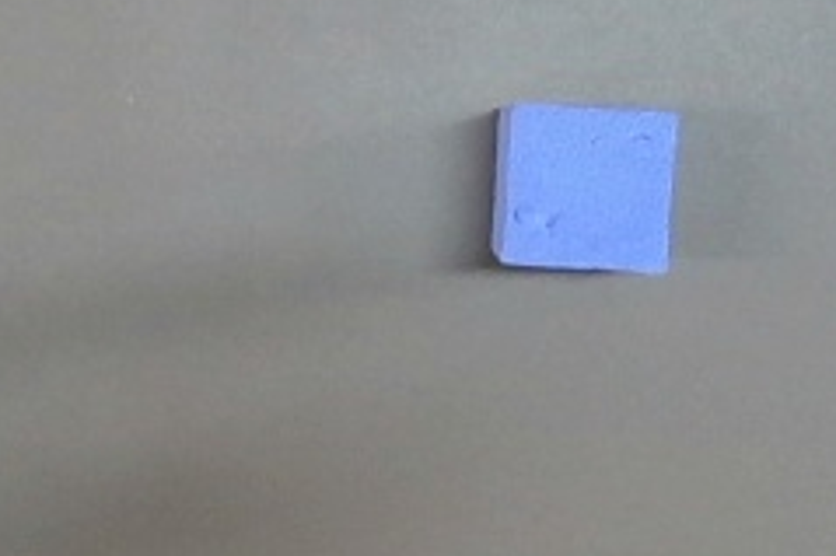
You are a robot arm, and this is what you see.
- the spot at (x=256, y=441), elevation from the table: 0 millimetres
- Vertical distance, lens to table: 555 millimetres
